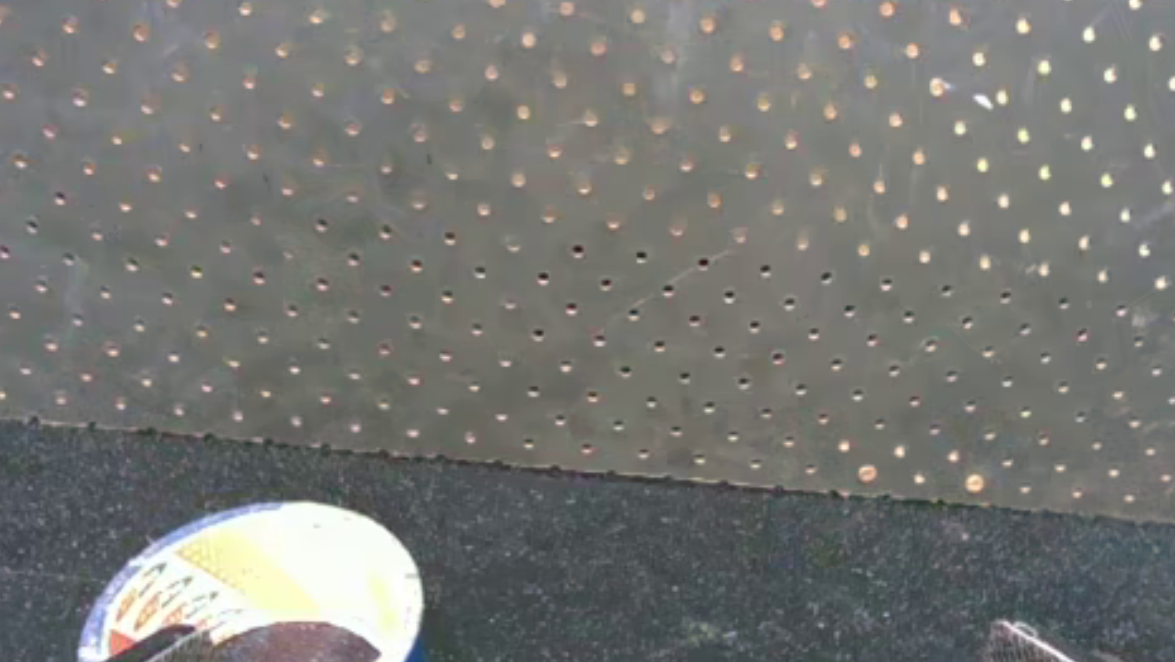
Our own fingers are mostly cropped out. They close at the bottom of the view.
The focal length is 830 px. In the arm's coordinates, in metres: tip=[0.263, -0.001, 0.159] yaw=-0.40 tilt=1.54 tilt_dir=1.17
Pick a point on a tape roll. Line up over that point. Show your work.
Tape roll: at (266, 643)
Going straight down, the gripper lands: below the picture
Error right in the picture ≈ -0.100 m
Error up in the picture ≈ 0.125 m
Picture right, in the arm's axes = (cos(yaw), sin(yaw)) = (cos(-0.40), sin(-0.40)) = (0.921, -0.389)
Picture up, in the arm's axes = (-sin(yaw), cos(yaw)) = (0.389, 0.921)
Move = error right * picture right + error up * picture up = -0.100 * (0.921, -0.389) + 0.125 * (0.389, 0.921) = (-0.043, 0.154) m
Target = tip + move = (0.263, -0.001) + (-0.043, 0.154) = (0.220, 0.153) m
Distance to move = sqrt((-0.043)^2 + 0.154^2) = 0.160 m
Lined up to begin with (within 0.02 m)? 0.160 >= 0.02, so no
